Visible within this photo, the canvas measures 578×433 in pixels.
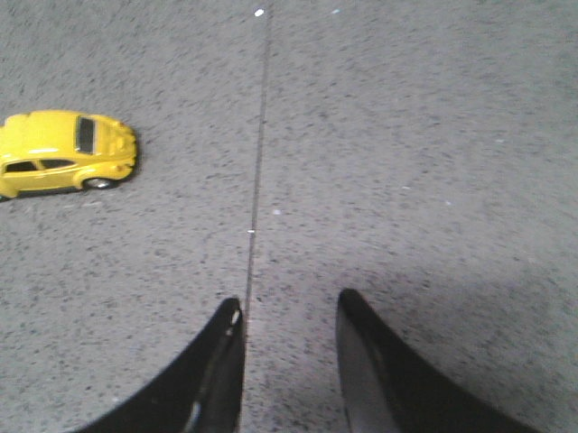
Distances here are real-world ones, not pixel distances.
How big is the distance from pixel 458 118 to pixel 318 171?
0.339 feet

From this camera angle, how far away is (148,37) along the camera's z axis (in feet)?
1.13

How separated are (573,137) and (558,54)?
2.78 inches

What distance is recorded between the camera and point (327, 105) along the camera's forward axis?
31.2cm

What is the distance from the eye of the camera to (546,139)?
29.4 cm

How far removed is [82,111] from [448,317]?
27.7 centimetres

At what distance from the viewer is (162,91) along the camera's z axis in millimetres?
322

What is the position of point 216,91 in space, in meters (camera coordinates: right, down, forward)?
(-0.050, -0.082, 0.320)

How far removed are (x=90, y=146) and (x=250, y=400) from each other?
17.5 cm

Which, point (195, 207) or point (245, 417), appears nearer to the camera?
point (245, 417)

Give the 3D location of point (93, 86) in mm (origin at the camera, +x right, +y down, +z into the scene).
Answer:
(-140, -87, 326)

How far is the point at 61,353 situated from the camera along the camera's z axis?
25.0 centimetres

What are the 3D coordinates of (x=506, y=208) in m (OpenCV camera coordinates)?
(0.135, 0.002, 0.275)

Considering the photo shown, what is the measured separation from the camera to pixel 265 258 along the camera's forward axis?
26.8 cm

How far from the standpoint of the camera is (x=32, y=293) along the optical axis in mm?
265

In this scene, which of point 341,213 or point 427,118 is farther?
point 427,118

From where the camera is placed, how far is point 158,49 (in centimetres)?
33.8

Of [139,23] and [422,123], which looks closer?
[422,123]

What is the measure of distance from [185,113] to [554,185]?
0.25 metres

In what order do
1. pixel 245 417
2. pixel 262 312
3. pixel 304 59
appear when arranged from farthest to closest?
1. pixel 304 59
2. pixel 262 312
3. pixel 245 417

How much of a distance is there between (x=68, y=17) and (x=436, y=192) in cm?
31.1

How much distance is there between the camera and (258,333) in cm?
25.1

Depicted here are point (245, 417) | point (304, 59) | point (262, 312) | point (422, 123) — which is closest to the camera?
point (245, 417)
